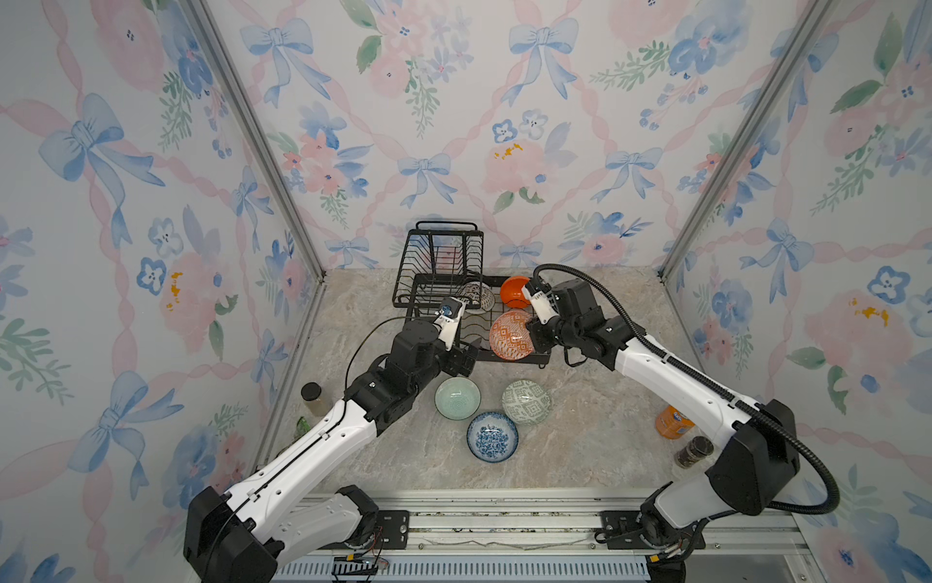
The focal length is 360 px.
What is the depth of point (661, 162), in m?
0.97
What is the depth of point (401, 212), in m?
1.09
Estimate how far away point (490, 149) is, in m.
0.95
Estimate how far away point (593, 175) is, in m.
1.00
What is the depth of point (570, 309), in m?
0.64
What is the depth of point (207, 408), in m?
0.67
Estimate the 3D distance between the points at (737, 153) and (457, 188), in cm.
71.8
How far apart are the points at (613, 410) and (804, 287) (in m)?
0.48
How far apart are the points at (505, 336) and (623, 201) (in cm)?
57.4
